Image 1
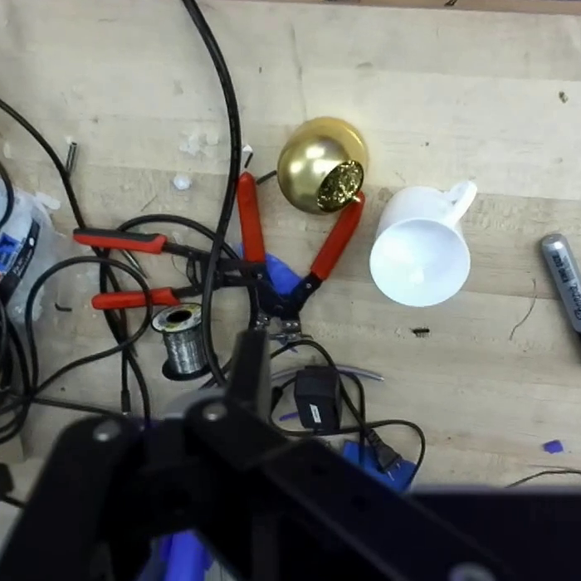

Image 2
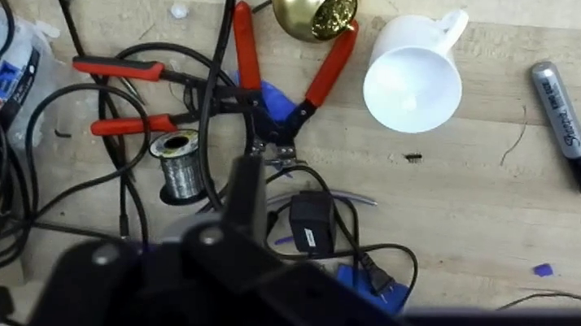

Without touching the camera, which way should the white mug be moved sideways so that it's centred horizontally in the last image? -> Left
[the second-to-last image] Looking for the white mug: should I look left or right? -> Right
